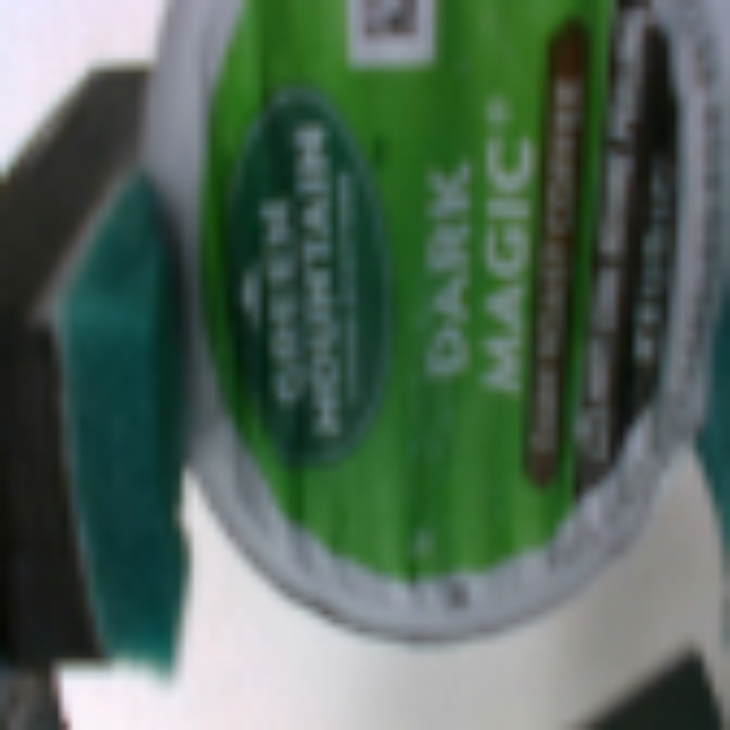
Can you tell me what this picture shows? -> It's a blurry close-up of a Green Mountain Dark Magic coffee pod with a green lid and a silvery rim, next to a black and teal gripper finger over a white surface.
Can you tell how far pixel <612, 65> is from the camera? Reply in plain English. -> Close to 66 mm.
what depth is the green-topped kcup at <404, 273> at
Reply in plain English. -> Roughly 75 mm.
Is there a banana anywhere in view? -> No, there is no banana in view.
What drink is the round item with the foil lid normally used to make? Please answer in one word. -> Coffee
